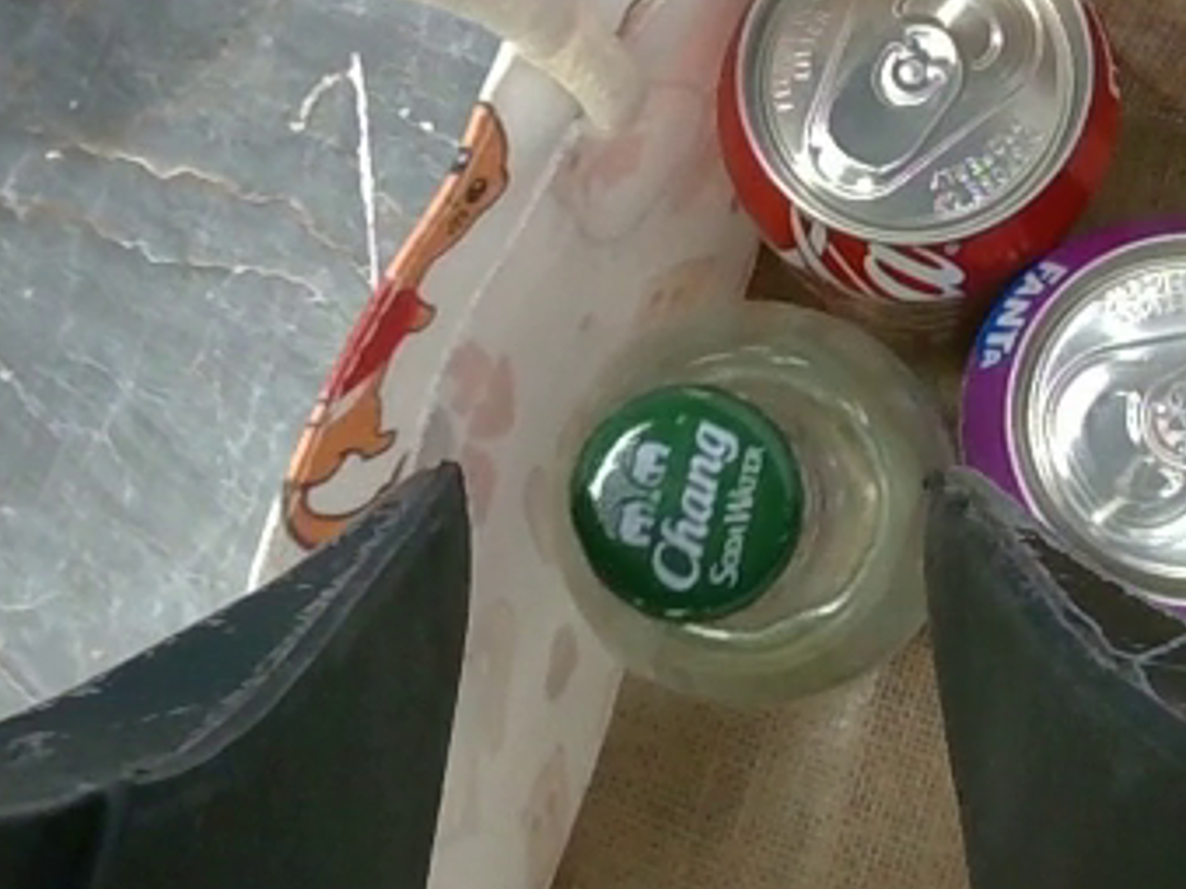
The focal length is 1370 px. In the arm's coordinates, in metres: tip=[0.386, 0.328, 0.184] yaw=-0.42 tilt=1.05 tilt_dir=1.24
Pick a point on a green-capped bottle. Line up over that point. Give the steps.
Green-capped bottle: at (753, 449)
Going straight down, the gripper lands at: (697, 513)
Error right in the picture ≈ 0.006 m
Error up in the picture ≈ 0.006 m
Picture right, in the arm's axes = (cos(yaw), sin(yaw)) = (cos(-0.42), sin(-0.42)) = (0.913, -0.408)
Picture up, in the arm's axes = (-sin(yaw), cos(yaw)) = (0.408, 0.913)
Move = error right × picture right + error up × picture up = 0.006 × (0.913, -0.408) + 0.006 × (0.408, 0.913) = (0.008, 0.003) m
Target = tip + move = (0.386, 0.328) + (0.008, 0.003) = (0.394, 0.331) m
Distance to move = √(0.008² + 0.003²) = 0.009 m
Lined up already (within 0.02 m)? 0.009 < 0.02, so yes
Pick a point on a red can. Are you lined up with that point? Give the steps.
Red can: at (914, 106)
Going straight down, the gripper lands at: (697, 513)
Error right in the picture ≈ 0.026 m
Error up in the picture ≈ 0.063 m
Picture right, in the arm's axes = (cos(yaw), sin(yaw)) = (cos(-0.42), sin(-0.42)) = (0.913, -0.408)
Picture up, in the arm's axes = (-sin(yaw), cos(yaw)) = (0.408, 0.913)
Move = error right × picture right + error up × picture up = 0.026 × (0.913, -0.408) + 0.063 × (0.408, 0.913) = (0.049, 0.047) m
Target = tip + move = (0.386, 0.328) + (0.049, 0.047) = (0.435, 0.375) m
Distance to move = √(0.049² + 0.047²) = 0.068 m
Lined up (within 0.02 m)? 0.068 ≥ 0.02, so no
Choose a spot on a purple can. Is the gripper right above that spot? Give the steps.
Purple can: at (1180, 404)
Going straight down, the gripper lands at: (697, 513)
Error right in the picture ≈ 0.063 m
Error up in the picture ≈ 0.017 m
Picture right, in the arm's axes = (cos(yaw), sin(yaw)) = (cos(-0.42), sin(-0.42)) = (0.913, -0.408)
Picture up, in the arm's axes = (-sin(yaw), cos(yaw)) = (0.408, 0.913)
Move = error right × picture right + error up × picture up = 0.063 × (0.913, -0.408) + 0.017 × (0.408, 0.913) = (0.064, -0.010) m
Target = tip + move = (0.386, 0.328) + (0.064, -0.010) = (0.450, 0.318) m
Distance to move = √(0.064² + (-0.010)²) = 0.065 m
Lined up (within 0.02 m)? 0.065 ≥ 0.02, so no
